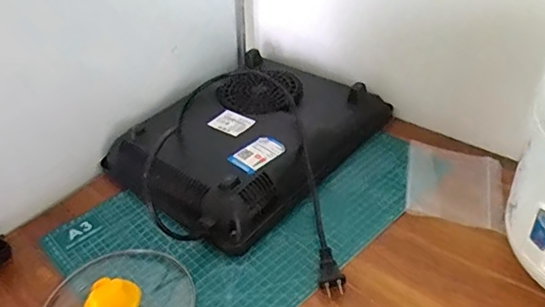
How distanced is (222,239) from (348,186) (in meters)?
0.18

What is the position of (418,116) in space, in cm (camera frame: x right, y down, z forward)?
(21.7, -5.6, 74.4)

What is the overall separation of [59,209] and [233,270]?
278 mm

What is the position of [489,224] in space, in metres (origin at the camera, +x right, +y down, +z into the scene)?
(0.250, 0.082, 0.576)

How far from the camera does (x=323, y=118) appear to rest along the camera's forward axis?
0.69m

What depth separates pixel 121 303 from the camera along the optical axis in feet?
1.64

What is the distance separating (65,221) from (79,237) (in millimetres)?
38

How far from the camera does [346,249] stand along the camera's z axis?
22.22 inches

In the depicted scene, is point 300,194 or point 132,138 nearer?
point 300,194

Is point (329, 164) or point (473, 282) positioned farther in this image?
point (329, 164)

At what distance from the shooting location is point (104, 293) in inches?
19.84

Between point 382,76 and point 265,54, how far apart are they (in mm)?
206

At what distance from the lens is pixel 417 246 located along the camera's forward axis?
1.833 feet

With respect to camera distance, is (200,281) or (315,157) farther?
(315,157)

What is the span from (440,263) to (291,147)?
222 mm

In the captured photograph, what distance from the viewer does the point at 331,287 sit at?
0.52 m

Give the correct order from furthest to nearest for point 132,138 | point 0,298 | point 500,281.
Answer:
1. point 132,138
2. point 0,298
3. point 500,281

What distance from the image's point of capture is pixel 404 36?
2.437 feet

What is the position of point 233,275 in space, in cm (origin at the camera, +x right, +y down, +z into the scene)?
(-4.3, 13.5, 55.2)

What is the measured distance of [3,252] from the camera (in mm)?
583

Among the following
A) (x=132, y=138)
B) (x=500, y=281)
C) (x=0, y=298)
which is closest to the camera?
(x=500, y=281)

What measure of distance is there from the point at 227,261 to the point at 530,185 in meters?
0.32

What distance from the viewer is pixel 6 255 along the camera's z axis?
1.919 feet
